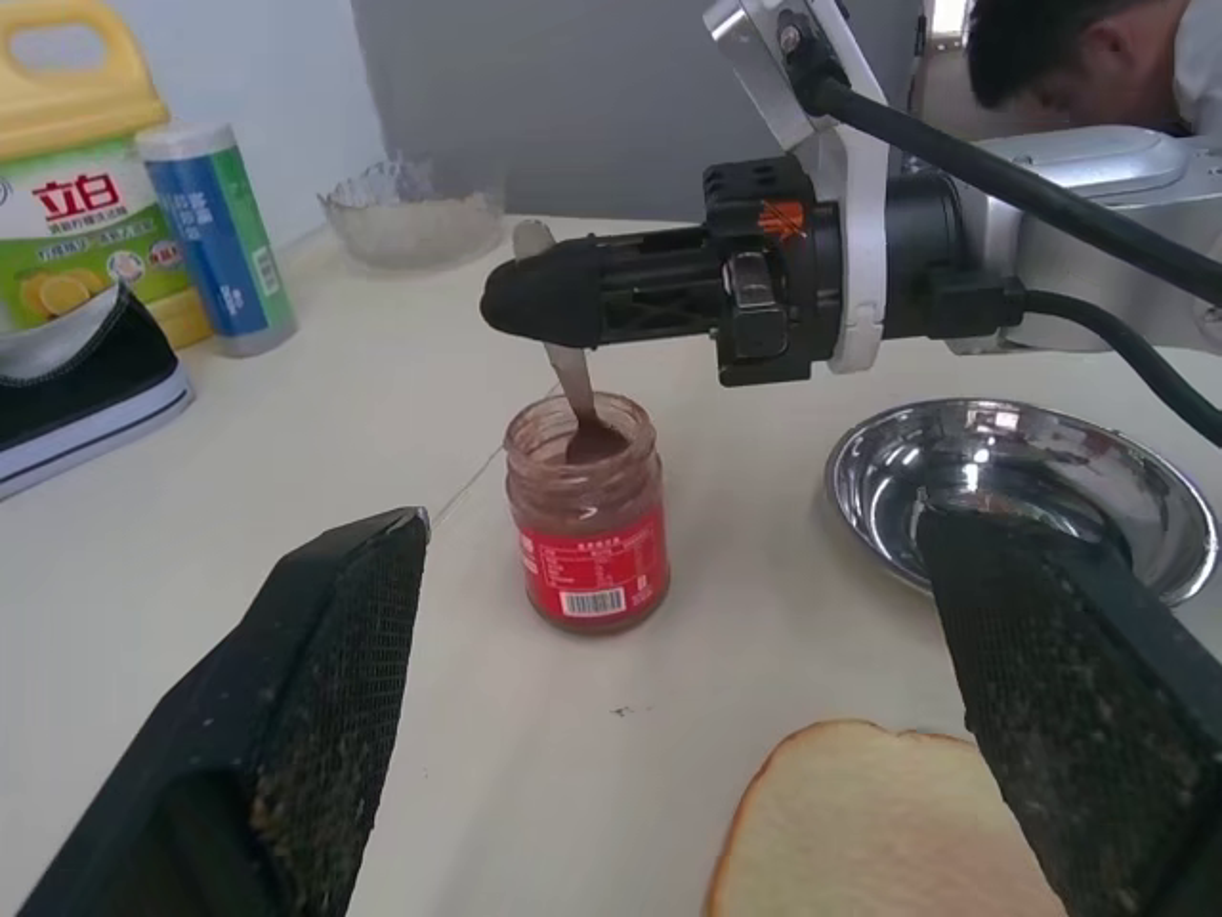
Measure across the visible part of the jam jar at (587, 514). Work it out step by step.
Real span ≈ 5.3 cm
Endpoints: (514, 520), (662, 509)
Apparent span = √((662 - 514)² + (520 - 509)²) = 148 px
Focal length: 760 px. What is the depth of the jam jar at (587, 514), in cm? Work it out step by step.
Depth = focal length × real span / apparent span = 760 × 5.3 / 148 = 27.2 cm
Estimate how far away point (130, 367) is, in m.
0.449
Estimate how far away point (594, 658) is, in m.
0.282
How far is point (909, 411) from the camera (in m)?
0.345
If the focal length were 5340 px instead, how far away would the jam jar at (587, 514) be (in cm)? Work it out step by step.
Depth = focal length × real span / apparent span = 5340 × 5.3 / 148 = 191.2 cm
